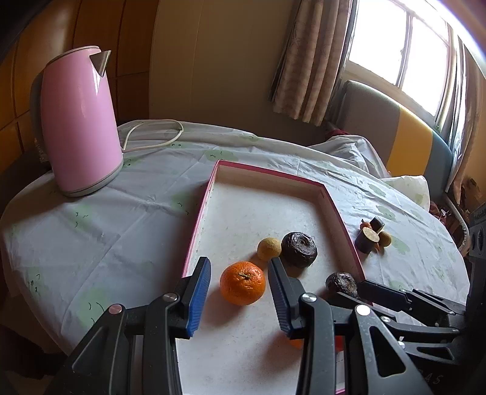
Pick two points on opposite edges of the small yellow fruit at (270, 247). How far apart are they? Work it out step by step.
Physical span ≈ 2.7 cm
Edge pixels: (257, 254), (280, 243)
Span in pixels = √((280 − 257)² + (254 − 243)²) = 25 px
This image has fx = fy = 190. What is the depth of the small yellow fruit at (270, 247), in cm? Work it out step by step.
Distance from the camera = focal length × physical span / span in pixels = 190 × 2.7 / 25 = 20.5 cm
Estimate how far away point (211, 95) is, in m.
1.173
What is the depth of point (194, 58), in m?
1.005
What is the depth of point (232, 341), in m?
0.131
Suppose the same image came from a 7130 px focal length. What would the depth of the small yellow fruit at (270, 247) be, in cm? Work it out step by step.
Distance from the camera = focal length × physical span / span in pixels = 7130 × 2.7 / 25 = 770.0 cm
